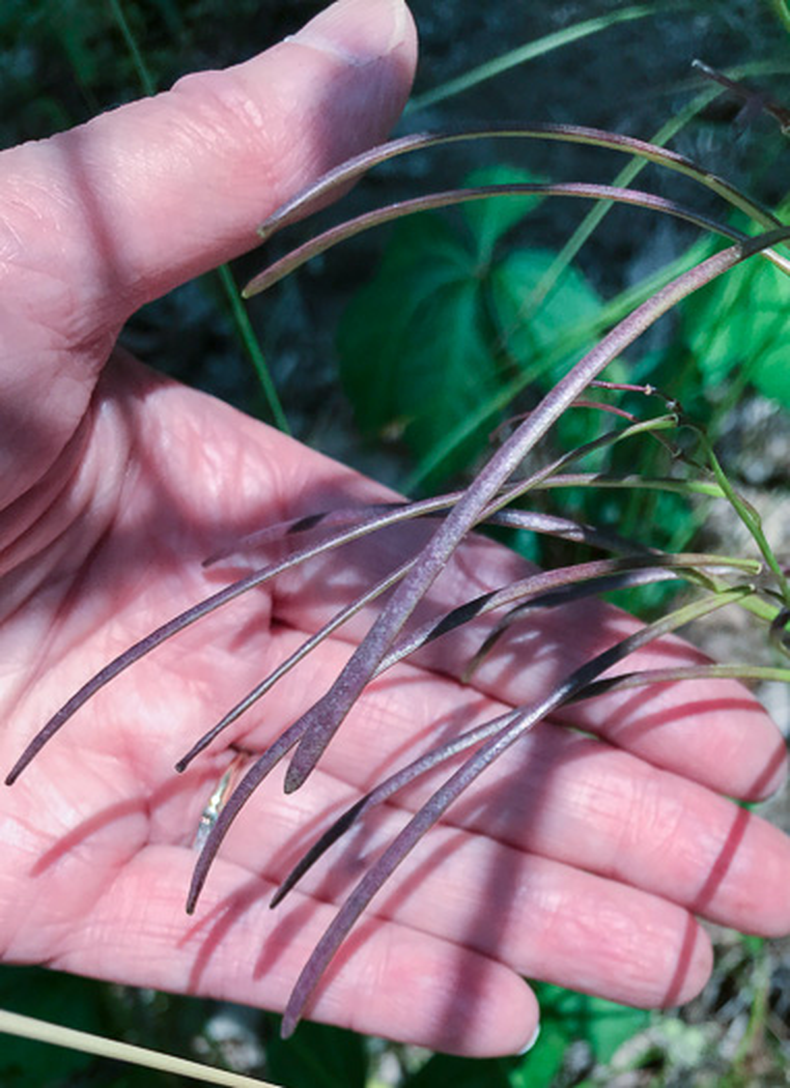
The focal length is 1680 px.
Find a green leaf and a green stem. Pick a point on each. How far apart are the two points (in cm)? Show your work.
Green leaf: pixel (417, 338), depth ≈ 33.0 cm
Green stem: pixel (745, 514), depth ≈ 25.1 cm
Gap across the image ≈ 6.0 cm
Depth gap = 33.0 - 25.1 = 7.9 cm
Total distance = √(gap across the image² + depth gap²) = √(6.0² + 7.9²) = 9.9 cm
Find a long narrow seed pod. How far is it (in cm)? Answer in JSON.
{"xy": [465, 782], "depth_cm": 24.1}
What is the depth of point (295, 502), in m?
0.317
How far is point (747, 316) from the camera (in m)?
0.310
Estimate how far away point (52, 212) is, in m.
0.262
